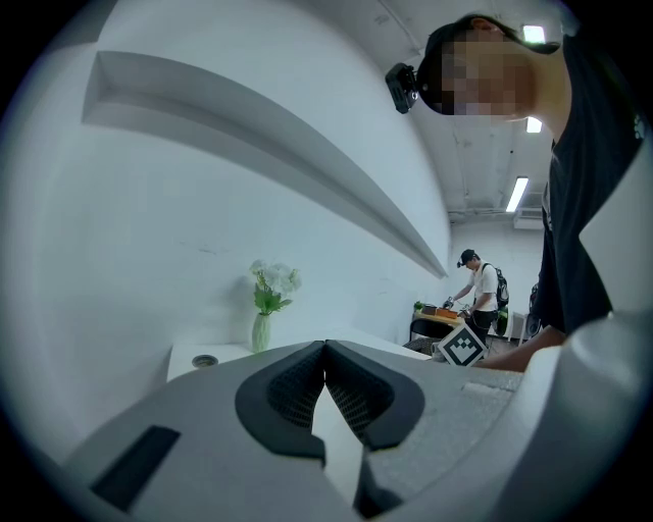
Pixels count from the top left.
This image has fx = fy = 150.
**what depth is the spot at pixel (438, 163) at**
2058mm

**what depth is the spot at pixel (196, 173) at**
335mm

**what depth is the spot at pixel (269, 270) at**
380mm

**what depth is the spot at pixel (346, 208) at**
786mm

**what depth is the spot at pixel (423, 249) at**
1606mm

**what depth is the spot at pixel (196, 317) at**
354mm

**How far is the spot at pixel (257, 196) from me, looking through this camera?**
475mm

